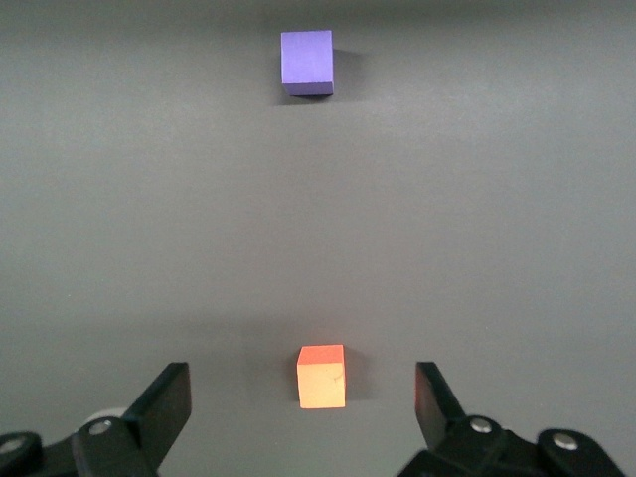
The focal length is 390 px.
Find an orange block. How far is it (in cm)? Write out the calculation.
Location: (321, 363)
Edges: (319, 346), (323, 408)
Span in the image = √((323 − 319)² + (408 − 346)²) = 62 px
Physical span ≈ 8.1 cm
Distance = focal length × physical span / span in the image = 390 × 8.1 / 62 = 51.0 cm
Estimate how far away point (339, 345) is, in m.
0.557
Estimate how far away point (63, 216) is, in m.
0.561
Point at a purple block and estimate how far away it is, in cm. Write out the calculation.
Location: (305, 50)
Edges: (281, 63), (332, 63)
Span in the image = 332 − 281 = 51 px
Physical span ≈ 6.1 cm
Distance = focal length × physical span / span in the image = 390 × 6.1 / 51 = 46.6 cm
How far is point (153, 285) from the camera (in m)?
0.565
